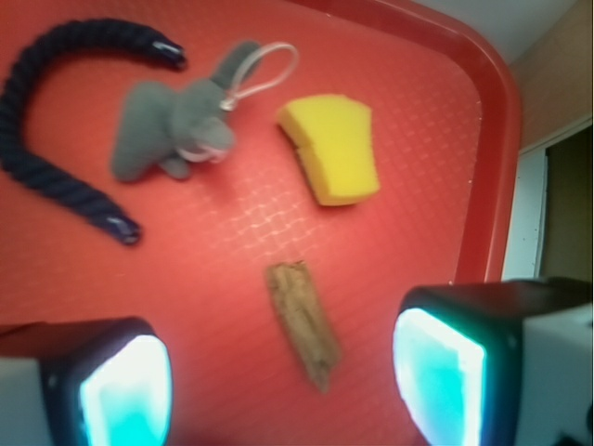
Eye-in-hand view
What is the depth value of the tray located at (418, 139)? 18.3cm.
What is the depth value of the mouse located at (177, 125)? 13.0cm.
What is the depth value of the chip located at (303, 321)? 14.1cm.
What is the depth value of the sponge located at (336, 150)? 14.6cm.
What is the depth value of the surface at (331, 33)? 19.0cm.
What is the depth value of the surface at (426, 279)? 16.9cm.
